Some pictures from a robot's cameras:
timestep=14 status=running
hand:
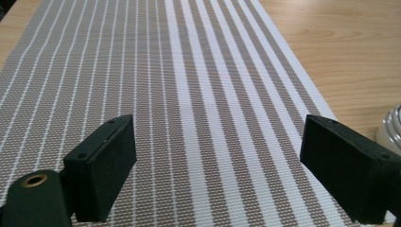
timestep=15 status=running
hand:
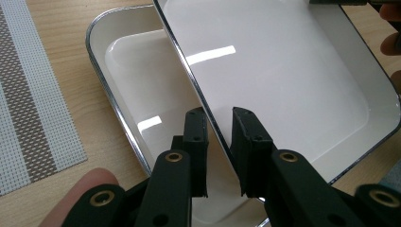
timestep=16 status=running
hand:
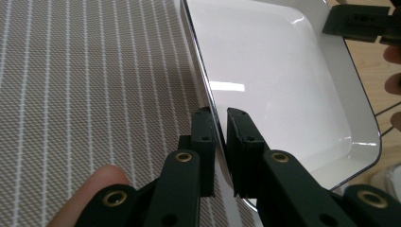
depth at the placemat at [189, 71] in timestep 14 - 208 millimeters
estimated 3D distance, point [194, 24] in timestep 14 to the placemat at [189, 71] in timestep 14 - 89 millimeters
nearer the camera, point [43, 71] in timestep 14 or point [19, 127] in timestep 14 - Point [19, 127] in timestep 14
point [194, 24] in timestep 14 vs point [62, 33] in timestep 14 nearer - Point [62, 33] in timestep 14
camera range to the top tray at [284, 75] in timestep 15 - 163 millimeters
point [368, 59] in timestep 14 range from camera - 268 millimeters
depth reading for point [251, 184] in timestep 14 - 147 millimeters
